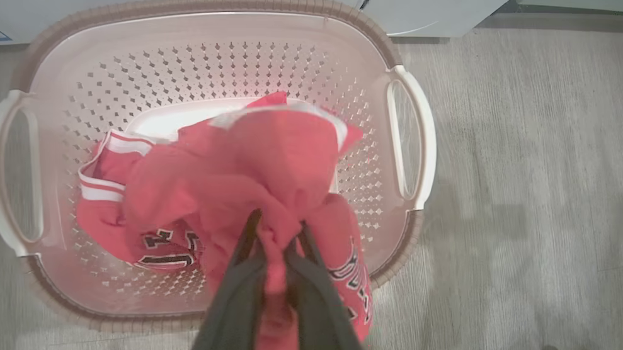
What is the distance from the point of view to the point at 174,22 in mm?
249

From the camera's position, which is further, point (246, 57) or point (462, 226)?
point (462, 226)

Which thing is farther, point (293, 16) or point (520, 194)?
point (520, 194)

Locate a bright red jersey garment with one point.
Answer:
(269, 157)

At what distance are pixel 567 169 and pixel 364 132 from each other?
373 mm

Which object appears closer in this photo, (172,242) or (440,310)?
(172,242)

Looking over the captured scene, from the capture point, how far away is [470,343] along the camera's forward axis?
0.412m

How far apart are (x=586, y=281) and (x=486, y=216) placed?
7.69 inches

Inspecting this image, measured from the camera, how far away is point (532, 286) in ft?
1.452

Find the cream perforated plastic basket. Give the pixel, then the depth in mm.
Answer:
[198, 57], 291 mm

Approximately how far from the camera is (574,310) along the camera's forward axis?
1.479ft

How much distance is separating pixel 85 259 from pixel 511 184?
525 millimetres

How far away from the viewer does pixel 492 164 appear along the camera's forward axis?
45.7 cm

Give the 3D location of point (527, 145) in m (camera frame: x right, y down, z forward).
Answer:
(0.315, -0.042, 0.473)

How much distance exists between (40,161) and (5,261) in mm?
208

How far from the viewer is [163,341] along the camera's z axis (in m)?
0.338

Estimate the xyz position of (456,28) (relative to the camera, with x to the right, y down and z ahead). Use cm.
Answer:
(18.1, -18.4, 41.3)

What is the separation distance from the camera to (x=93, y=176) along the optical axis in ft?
0.829

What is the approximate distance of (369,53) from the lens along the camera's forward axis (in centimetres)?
27.7
